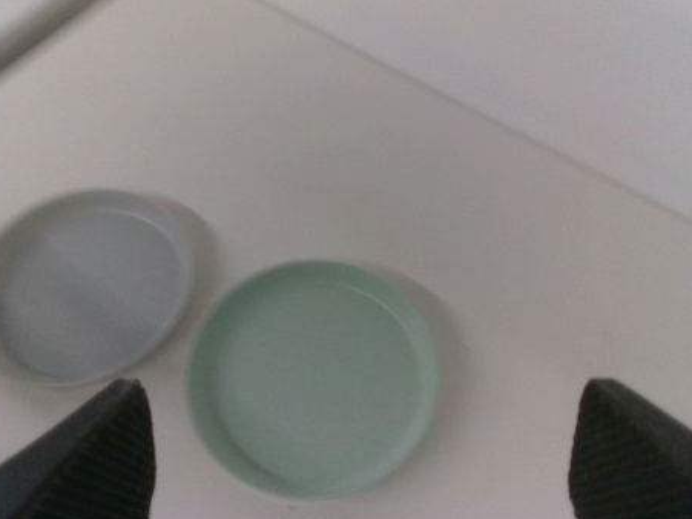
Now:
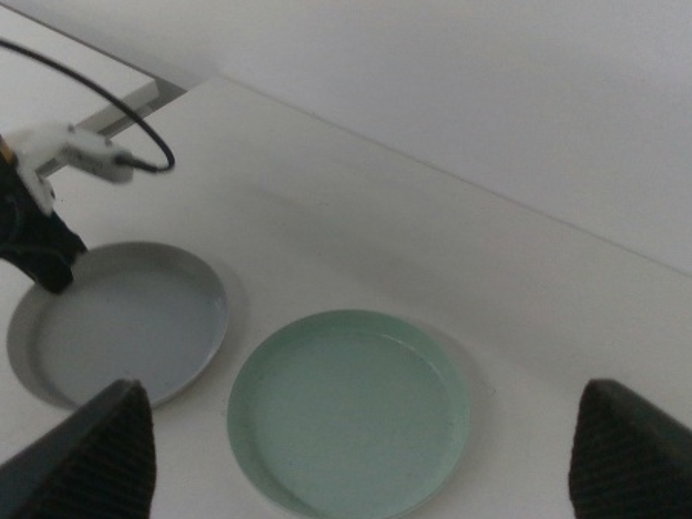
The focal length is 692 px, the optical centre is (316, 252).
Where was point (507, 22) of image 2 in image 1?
out of view
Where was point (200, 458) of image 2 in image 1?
[160, 423]
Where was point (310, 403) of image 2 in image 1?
[275, 363]
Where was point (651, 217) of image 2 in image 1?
[648, 155]
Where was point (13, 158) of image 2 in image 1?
moved
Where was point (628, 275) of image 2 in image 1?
[618, 217]
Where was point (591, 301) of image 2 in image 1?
[576, 248]
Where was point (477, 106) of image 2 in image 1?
[465, 24]
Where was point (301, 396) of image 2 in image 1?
[265, 356]
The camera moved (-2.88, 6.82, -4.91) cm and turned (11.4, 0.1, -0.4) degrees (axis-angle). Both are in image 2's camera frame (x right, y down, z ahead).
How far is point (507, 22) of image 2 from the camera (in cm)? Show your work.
Match in image 1: out of view, so can't triangulate
Depth by eye ≈ 60.2 cm
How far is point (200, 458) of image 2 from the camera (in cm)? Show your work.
Match in image 1: (160, 423)
Lens distortion: small
With the camera's turn undone = (160, 423) rotated by (-11.4, -0.1, 0.4) degrees = (145, 578)
Disparity in y = 578 − 458 = 120 px
Pixels from centre = 578 − 252 = 326 px
Depth = (focal length × move down − pixels from centre × move ahead) / disparity = (692 × 6.82 − 326 × (-4.91)) / 120 = (4719.44 − (-1600.66)) / 120 = 6320.1 / 120 = 52.7 cm
